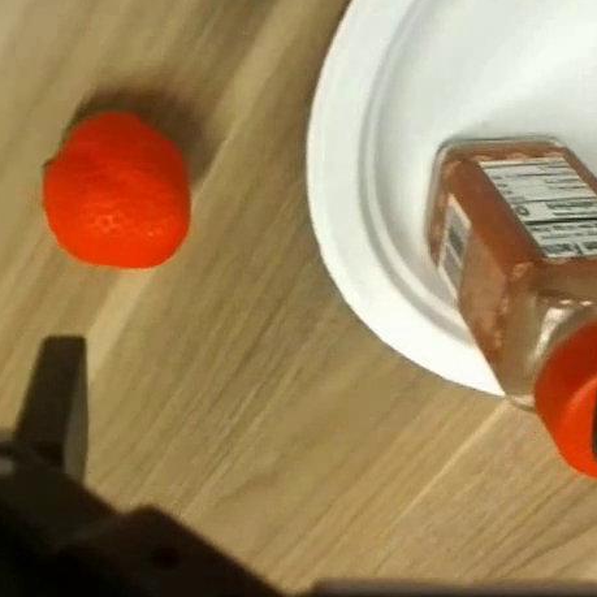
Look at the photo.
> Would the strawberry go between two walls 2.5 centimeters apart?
no
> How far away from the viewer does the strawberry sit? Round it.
26 centimeters
